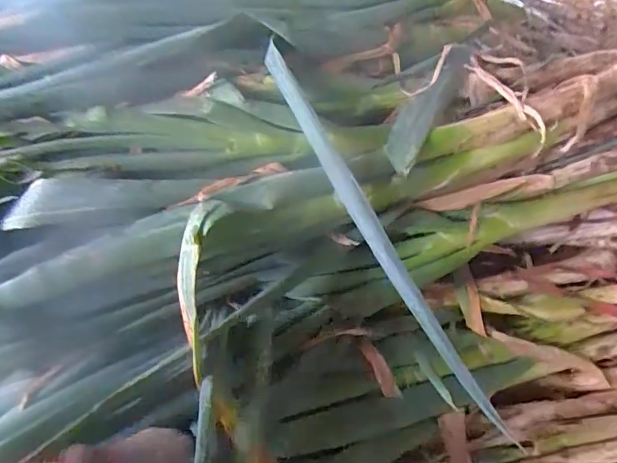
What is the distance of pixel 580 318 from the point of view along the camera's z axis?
0.492m

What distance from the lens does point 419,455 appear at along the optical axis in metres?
0.450

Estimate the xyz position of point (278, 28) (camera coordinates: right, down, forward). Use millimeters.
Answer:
(-27, -188, 439)

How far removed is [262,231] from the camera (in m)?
0.415

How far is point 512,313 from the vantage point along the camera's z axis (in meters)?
0.487

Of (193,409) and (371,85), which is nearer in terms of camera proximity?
(193,409)

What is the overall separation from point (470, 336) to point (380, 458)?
0.150 meters

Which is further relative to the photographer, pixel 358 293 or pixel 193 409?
pixel 358 293

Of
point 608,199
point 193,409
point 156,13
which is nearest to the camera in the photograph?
point 193,409

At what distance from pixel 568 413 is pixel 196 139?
1.524ft

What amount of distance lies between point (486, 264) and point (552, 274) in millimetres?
68

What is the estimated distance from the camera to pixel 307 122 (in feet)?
1.370

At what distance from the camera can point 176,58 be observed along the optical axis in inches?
18.03

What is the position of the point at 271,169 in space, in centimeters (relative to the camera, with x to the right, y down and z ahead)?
(-3.6, -5.9, 45.3)

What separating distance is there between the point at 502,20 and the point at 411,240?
0.309 meters

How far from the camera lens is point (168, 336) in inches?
17.13

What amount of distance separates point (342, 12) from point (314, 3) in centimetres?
3.0

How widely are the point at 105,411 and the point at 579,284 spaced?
18.94 inches

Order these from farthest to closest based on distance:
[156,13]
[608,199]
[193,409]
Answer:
[608,199] → [156,13] → [193,409]

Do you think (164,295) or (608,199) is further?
(608,199)

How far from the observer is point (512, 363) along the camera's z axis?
49.1cm

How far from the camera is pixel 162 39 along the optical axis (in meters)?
0.441

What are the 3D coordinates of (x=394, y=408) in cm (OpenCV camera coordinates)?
(8.3, 17.0, 45.1)
